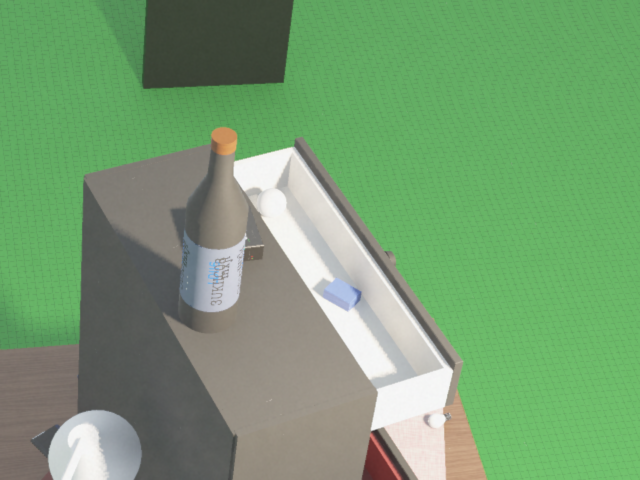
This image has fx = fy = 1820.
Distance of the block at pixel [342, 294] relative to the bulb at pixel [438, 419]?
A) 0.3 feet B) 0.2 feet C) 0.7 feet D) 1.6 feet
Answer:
D
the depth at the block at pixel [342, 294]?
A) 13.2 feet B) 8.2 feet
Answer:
B
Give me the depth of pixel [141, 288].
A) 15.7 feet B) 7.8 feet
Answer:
B
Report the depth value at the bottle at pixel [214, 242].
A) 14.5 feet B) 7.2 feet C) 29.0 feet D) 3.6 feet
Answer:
B
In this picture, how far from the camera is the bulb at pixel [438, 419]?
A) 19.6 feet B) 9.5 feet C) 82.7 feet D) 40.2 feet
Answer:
B
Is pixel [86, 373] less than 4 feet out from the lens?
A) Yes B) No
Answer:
B
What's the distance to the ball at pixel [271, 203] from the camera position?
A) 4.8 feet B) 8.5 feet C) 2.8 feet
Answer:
B
